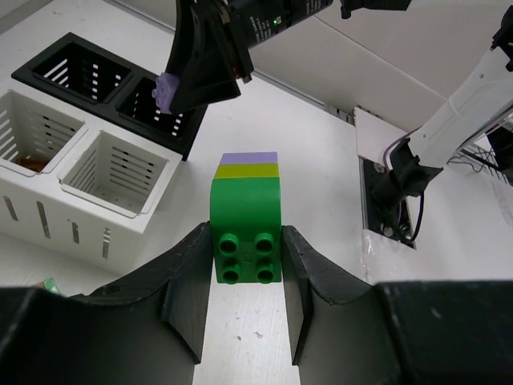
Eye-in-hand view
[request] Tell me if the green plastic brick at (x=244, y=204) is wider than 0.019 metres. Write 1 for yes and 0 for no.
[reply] 1
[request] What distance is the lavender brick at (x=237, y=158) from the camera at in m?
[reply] 0.171
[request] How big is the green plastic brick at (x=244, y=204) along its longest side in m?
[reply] 0.049
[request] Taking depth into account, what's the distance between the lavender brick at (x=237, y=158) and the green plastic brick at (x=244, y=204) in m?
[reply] 0.041
